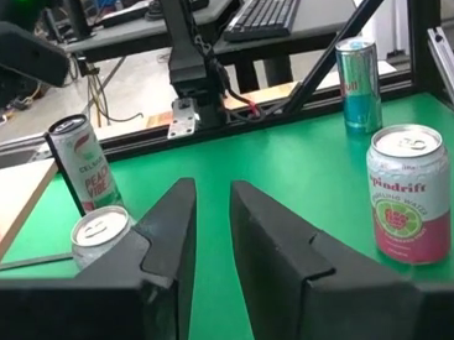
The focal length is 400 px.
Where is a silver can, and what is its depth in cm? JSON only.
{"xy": [408, 161], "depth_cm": 32.8}
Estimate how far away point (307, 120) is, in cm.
67.9
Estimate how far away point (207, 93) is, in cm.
70.3
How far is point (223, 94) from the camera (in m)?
0.741
